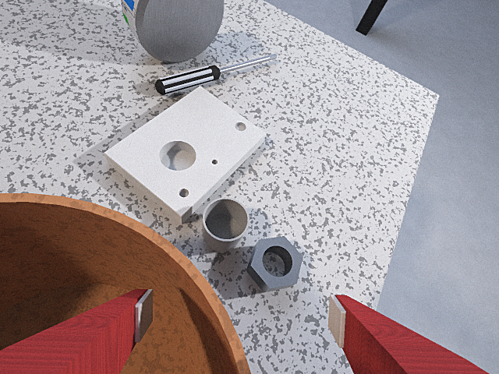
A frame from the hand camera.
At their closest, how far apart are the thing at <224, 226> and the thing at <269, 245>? 11 millimetres
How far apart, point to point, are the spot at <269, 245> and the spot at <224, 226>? 37 millimetres
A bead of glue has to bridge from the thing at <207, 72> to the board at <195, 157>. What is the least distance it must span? 10 millimetres
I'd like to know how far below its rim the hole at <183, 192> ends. 5 millimetres
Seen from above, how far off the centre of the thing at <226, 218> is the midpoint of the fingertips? 58 millimetres
